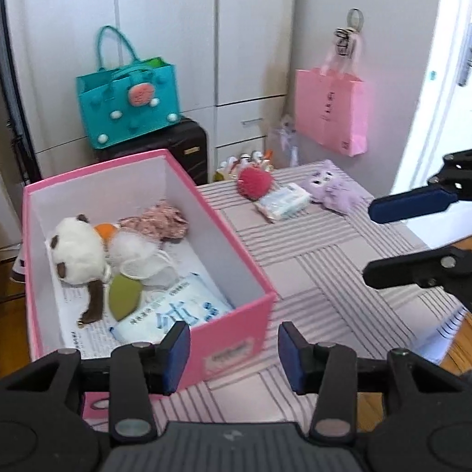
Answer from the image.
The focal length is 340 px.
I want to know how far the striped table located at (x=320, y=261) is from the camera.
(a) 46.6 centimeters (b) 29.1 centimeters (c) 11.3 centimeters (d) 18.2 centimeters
a
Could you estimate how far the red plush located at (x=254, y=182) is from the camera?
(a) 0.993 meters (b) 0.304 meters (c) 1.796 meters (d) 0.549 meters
d
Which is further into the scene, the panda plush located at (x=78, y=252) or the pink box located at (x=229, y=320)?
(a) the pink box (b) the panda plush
b
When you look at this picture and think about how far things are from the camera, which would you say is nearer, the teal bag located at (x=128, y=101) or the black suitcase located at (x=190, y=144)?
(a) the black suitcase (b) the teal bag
b
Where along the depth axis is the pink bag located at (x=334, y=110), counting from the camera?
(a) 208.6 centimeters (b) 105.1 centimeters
b
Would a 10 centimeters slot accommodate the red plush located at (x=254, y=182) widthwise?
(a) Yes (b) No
a
